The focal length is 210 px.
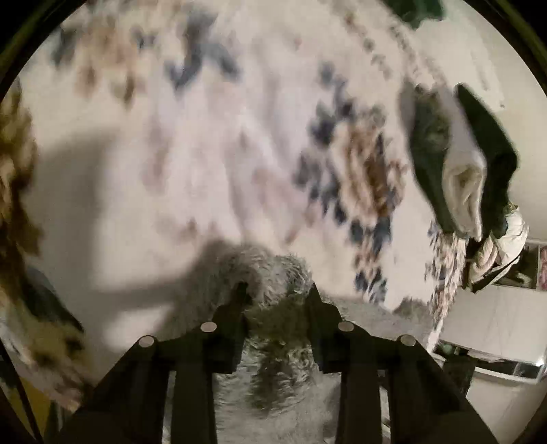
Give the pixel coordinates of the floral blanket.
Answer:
[144, 191]

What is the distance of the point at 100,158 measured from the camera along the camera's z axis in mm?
95

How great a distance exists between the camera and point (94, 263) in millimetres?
98
